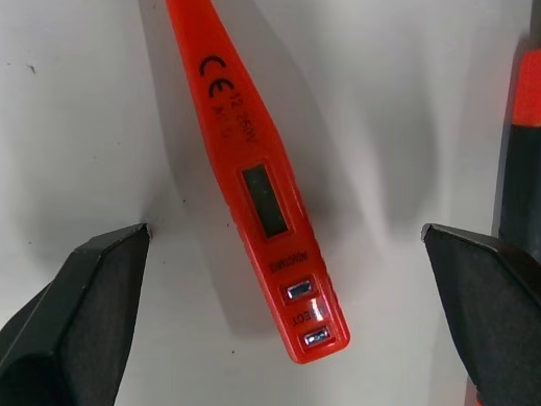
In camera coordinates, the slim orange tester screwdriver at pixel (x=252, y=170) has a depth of 91 mm.
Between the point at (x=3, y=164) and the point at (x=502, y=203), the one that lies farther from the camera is the point at (x=502, y=203).
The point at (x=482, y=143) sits 109 mm from the camera.
